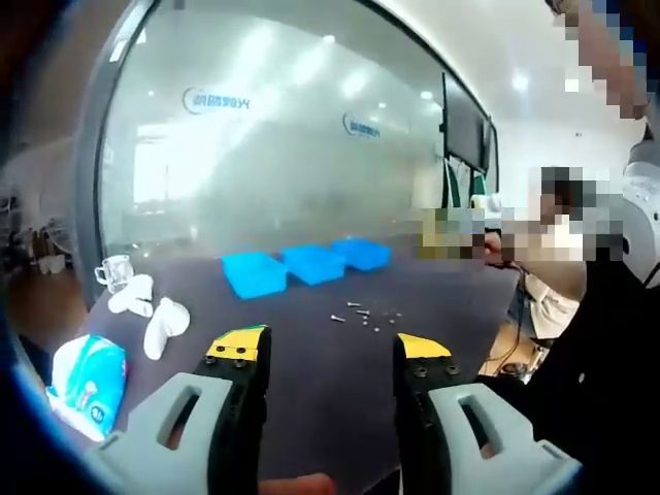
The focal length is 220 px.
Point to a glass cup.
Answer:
[113,271]

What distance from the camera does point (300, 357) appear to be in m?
0.264

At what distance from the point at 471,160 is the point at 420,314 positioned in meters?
0.920

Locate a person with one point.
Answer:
(578, 340)

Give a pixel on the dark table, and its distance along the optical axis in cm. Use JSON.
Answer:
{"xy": [309, 362], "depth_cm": 25.5}

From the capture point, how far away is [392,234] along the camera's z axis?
3.883 feet

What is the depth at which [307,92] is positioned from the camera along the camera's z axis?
0.712 meters

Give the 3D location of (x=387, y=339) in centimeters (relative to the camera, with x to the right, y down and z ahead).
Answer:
(8.1, 15.6, 30.8)

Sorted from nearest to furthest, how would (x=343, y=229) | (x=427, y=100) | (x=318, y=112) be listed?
(x=318, y=112), (x=343, y=229), (x=427, y=100)

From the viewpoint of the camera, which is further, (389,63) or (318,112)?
(389,63)

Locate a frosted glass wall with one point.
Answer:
(278, 155)

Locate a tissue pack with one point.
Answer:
[88,377]

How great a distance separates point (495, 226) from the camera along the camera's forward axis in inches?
13.49

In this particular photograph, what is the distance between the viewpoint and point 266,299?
0.420 m

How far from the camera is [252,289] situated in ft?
1.364

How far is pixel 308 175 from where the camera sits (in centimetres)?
80.8

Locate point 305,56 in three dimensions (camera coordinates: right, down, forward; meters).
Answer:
(-0.120, -0.753, 0.657)

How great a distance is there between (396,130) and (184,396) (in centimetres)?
126.7

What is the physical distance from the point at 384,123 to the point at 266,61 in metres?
0.659

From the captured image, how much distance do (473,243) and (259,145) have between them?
2.252 ft

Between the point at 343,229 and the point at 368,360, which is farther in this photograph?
the point at 343,229

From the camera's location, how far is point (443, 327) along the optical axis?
0.330 meters
